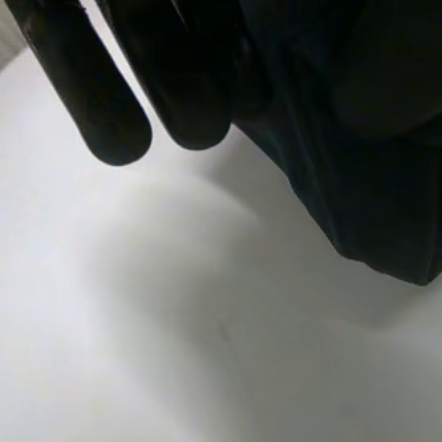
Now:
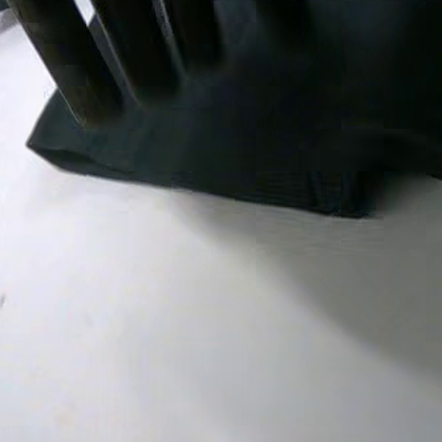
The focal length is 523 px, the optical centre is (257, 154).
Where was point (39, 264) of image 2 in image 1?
out of view
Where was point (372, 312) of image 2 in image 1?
out of view
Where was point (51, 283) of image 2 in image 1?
out of view
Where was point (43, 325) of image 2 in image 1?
out of view
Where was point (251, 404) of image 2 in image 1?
out of view
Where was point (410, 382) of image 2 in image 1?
out of view
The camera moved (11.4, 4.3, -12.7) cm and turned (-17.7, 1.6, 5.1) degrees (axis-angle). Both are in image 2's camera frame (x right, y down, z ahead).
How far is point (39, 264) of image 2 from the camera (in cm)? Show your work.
In image 1: out of view, so can't triangulate
Estimated depth ≈ 24.8 cm
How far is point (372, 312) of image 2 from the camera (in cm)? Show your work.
In image 1: out of view, so can't triangulate
Estimated depth ≈ 16.2 cm
